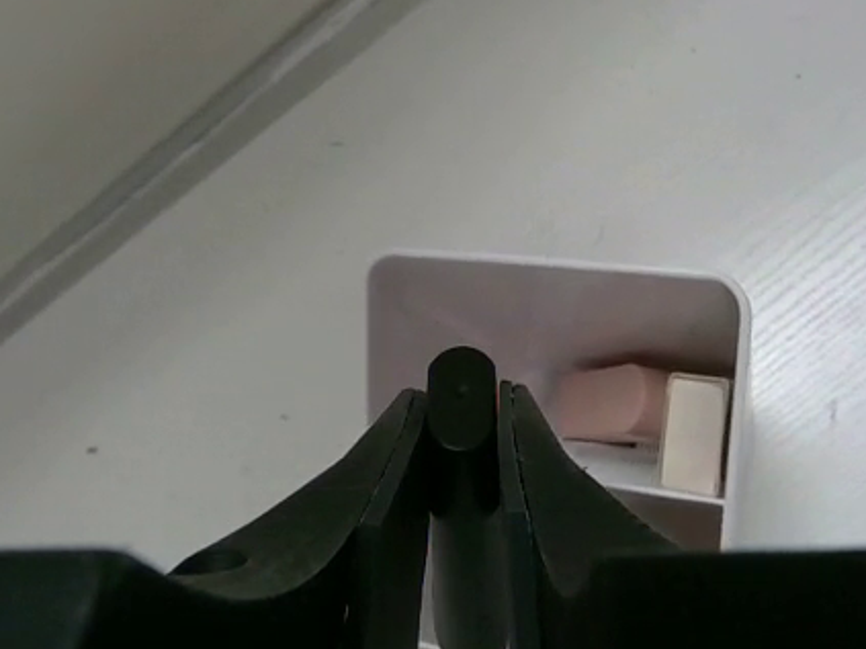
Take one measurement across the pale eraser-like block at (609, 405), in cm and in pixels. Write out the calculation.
Physical size ≈ 2.3 cm
Edges: (609, 367), (609, 441)
Apparent size = 441 - 367 = 74 px
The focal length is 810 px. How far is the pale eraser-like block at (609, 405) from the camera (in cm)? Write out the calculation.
Distance = focal length · physical size / apparent size = 810 · 2.3 / 74 = 25.2 cm
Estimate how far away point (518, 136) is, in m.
0.363
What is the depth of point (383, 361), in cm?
21.7
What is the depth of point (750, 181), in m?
0.323
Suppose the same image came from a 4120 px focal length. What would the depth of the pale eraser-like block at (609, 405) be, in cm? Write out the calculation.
Distance = focal length · physical size / apparent size = 4120 · 2.3 / 74 = 128.1 cm
